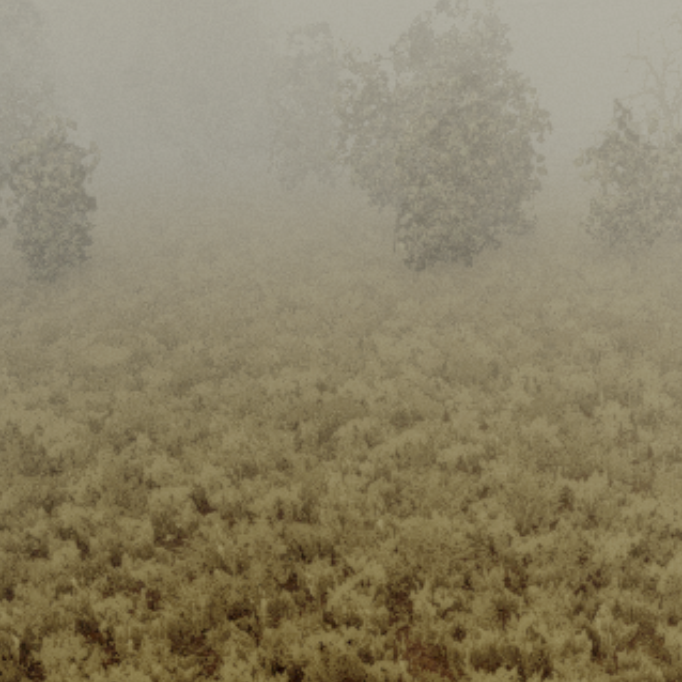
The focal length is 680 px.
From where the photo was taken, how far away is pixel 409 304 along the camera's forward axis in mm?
15615

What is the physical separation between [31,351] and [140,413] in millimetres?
4497

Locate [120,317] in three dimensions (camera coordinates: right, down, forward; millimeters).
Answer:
(-5332, -465, 17720)

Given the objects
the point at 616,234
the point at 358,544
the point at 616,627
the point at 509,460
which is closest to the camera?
the point at 616,627

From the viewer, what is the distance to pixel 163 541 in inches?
333

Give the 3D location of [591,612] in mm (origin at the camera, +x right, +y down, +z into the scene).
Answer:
(2428, 2634, 6156)

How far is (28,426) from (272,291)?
837cm

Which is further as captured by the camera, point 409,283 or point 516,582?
point 409,283

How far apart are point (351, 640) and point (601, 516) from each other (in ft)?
10.1

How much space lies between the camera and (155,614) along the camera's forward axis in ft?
22.8

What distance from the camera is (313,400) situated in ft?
35.5

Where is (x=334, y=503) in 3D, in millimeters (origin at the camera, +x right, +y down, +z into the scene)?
(-59, 2032, 8326)

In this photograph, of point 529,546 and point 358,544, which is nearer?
point 529,546

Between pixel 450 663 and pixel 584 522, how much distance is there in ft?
9.85

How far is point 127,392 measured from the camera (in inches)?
466

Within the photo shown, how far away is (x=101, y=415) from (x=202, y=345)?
296cm

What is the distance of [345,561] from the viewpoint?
24.8ft

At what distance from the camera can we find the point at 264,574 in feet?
22.5

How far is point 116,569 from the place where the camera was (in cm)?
801

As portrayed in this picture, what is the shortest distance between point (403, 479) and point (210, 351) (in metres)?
5.63

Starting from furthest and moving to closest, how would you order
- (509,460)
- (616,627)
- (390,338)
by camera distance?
1. (390,338)
2. (509,460)
3. (616,627)

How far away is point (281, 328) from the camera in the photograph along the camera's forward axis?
51.5ft
